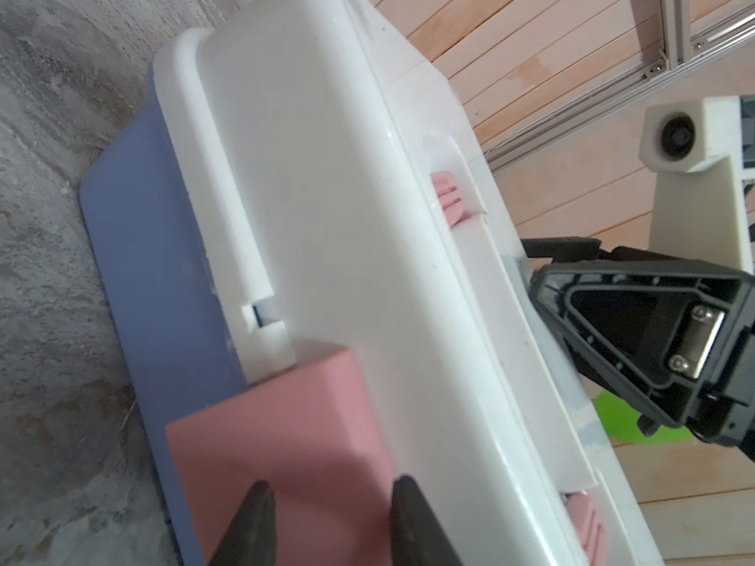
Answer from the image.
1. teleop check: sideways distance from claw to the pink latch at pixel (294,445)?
0.8cm left.
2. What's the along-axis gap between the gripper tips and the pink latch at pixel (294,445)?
1.1cm.
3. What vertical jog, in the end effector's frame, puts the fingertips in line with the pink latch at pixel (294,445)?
0.5cm up.
